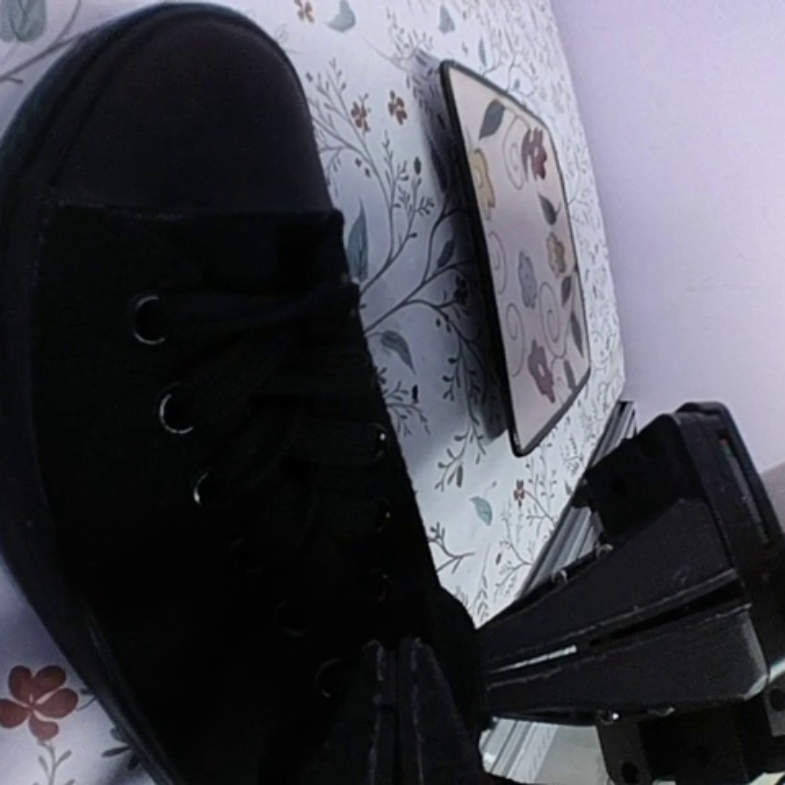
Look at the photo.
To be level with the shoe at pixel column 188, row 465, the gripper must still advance 0.013 m.
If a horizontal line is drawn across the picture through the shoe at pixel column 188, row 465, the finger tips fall below it.
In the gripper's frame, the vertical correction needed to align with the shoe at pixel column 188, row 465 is 0.036 m up.
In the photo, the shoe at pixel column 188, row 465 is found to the left of the gripper.
